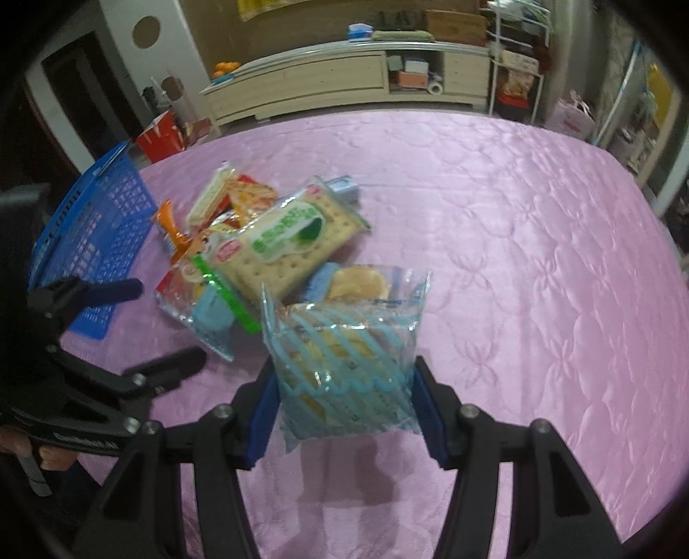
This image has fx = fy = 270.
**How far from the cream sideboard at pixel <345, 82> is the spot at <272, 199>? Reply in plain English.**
roughly 132.1 centimetres

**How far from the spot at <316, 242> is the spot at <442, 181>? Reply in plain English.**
roughly 15.2 centimetres

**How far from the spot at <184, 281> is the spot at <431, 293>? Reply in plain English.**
roughly 19.9 centimetres

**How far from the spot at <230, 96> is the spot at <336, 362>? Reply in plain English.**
roughly 171.3 centimetres

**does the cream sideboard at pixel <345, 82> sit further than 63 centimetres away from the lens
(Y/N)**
Y

